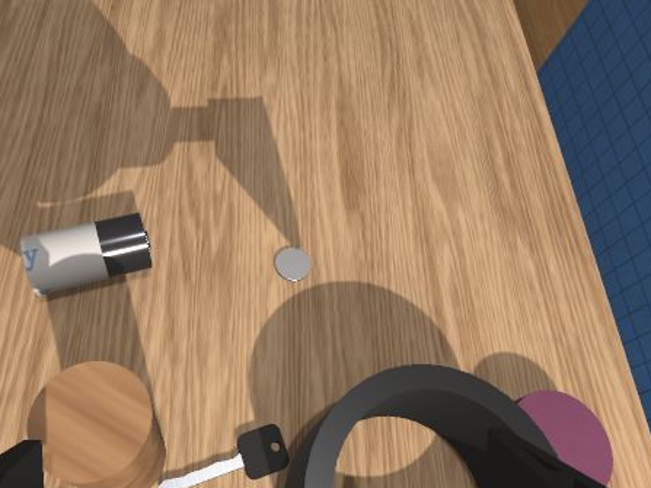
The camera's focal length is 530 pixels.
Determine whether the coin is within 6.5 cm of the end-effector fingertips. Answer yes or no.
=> No
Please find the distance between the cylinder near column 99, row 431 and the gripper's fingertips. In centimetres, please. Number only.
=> 5.1
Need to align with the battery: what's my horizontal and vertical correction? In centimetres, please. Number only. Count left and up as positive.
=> [7.6, 4.2]
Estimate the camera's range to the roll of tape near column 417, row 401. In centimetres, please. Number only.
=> 20.9
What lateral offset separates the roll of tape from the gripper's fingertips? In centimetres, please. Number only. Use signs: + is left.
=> -5.9
